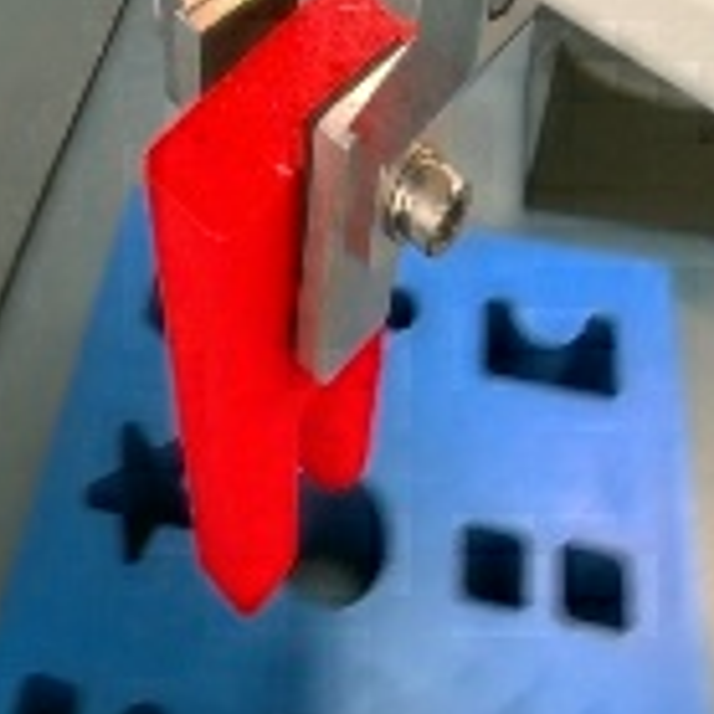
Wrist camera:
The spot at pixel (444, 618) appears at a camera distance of 268 millimeters.
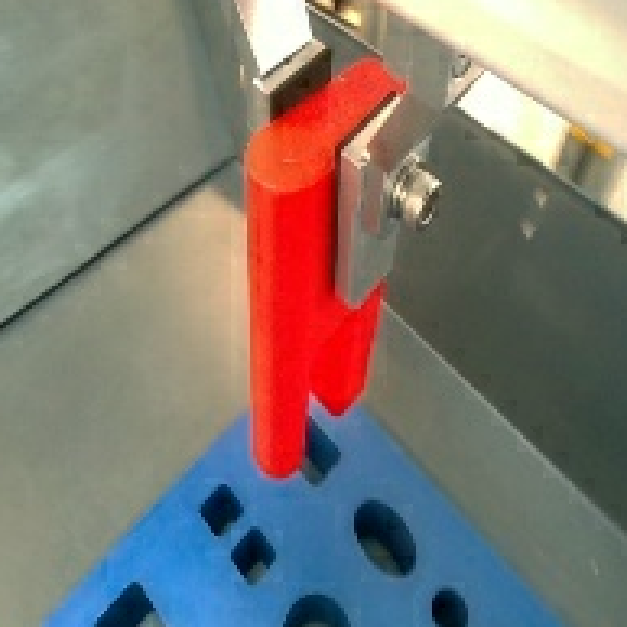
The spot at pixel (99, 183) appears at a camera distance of 504 millimeters.
